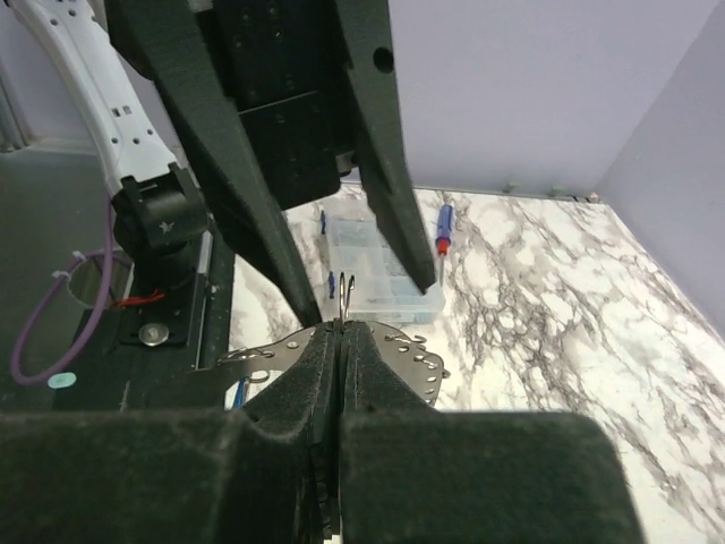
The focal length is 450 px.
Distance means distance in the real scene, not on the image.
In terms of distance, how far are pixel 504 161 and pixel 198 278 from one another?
1.955ft

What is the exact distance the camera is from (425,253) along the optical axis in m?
0.152

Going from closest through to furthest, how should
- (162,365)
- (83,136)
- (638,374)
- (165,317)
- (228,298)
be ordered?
(162,365) < (165,317) < (228,298) < (638,374) < (83,136)

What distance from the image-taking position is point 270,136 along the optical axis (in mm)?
173

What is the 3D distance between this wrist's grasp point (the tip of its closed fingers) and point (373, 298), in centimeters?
38.4

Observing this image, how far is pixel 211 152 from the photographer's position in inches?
5.40

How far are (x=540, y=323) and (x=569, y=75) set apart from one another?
429mm

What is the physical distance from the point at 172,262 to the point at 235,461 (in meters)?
0.497

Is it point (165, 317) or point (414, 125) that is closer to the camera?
point (165, 317)

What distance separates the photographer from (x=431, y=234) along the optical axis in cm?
69.8

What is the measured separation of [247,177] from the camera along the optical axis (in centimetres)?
14.2

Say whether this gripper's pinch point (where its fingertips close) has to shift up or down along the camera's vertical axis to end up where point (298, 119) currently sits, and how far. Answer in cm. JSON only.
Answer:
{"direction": "up", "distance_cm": 8.0}

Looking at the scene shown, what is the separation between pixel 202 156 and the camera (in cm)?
14.1

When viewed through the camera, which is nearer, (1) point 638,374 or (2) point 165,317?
(2) point 165,317

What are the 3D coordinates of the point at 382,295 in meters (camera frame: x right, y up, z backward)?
(0.020, -0.024, -0.538)

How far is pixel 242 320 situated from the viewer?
0.520 m

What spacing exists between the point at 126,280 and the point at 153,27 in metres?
0.462

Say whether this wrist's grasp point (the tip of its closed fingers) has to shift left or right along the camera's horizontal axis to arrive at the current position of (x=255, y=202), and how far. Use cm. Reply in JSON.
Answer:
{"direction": "left", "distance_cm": 3.0}

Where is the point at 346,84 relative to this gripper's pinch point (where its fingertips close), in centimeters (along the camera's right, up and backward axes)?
(-0.1, 8.7, -0.8)

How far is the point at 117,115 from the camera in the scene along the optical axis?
0.414 meters

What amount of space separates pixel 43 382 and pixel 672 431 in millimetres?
690

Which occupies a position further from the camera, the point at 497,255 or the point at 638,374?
the point at 497,255

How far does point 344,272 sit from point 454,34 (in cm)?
40.3

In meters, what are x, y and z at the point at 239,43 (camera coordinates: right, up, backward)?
(-0.042, 0.078, -0.148)

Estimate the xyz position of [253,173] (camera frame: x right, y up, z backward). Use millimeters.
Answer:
(-36, 32, -142)

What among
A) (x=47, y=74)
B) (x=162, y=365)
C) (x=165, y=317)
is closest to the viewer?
(x=162, y=365)

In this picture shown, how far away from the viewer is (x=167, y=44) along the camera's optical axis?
0.128 metres
